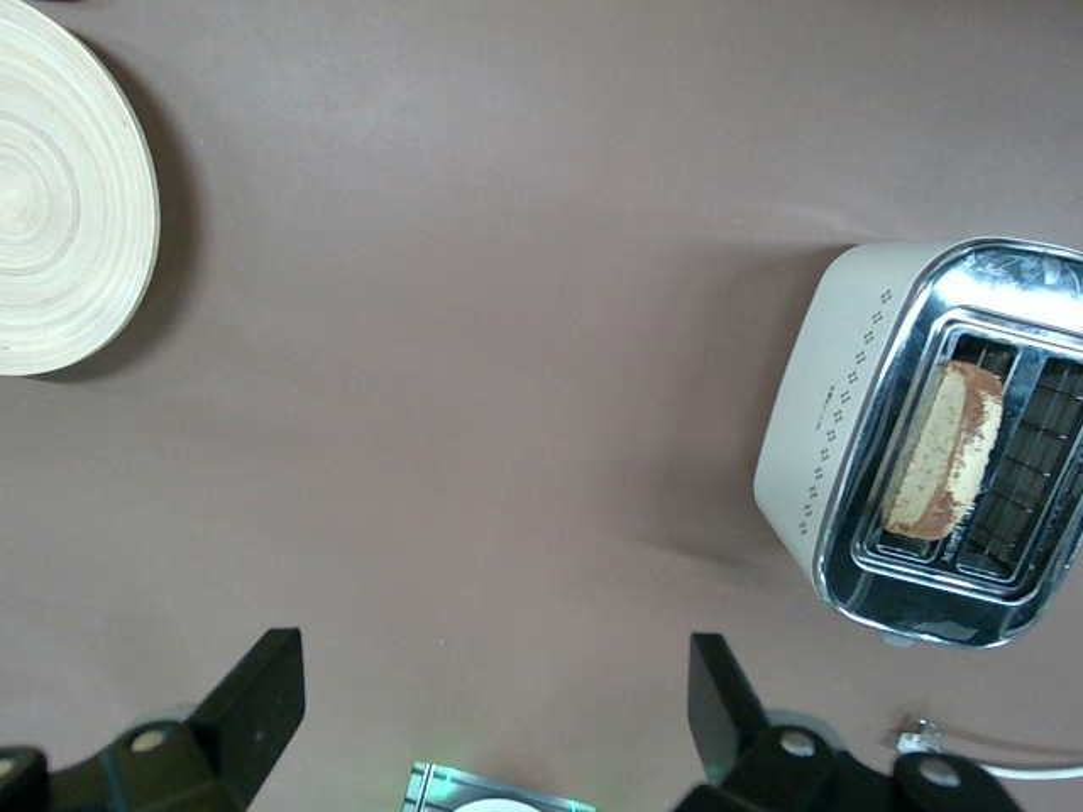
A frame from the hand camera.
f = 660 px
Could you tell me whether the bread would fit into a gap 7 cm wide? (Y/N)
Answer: Y
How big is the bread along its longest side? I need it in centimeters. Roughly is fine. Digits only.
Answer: 10
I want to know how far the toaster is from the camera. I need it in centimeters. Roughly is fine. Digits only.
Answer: 39
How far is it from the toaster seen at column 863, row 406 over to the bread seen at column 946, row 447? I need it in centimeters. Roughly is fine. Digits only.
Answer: 5
